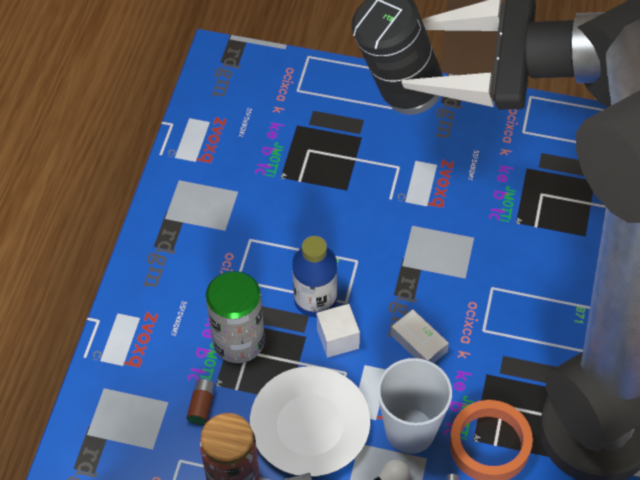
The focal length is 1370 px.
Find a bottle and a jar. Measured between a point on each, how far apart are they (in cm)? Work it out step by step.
Bottle: at (314, 277), depth ≈ 168.5 cm
Jar: at (229, 449), depth ≈ 153.6 cm
Gap in the image plane ≈ 21.0 cm
Depth gap = 168.5 - 153.6 = 14.9 cm
Straight-line distance = √(gap in the image plane² + depth gap²) = √(21.0² + 14.9²) = 25.7 cm
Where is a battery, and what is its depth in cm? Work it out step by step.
Position in the image: (201, 401)
Edge pixels: (195, 423), (206, 380)
Size in the image = √((206 - 195)² + (423 - 380)²) = 44 px
Actual size ≈ 5.4 cm
Depth = focal length · actual size / size in the image = 1370 · 5.4 / 44 = 168.1 cm
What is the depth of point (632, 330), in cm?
140.5
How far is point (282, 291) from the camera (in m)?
1.78
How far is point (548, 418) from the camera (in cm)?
164.3
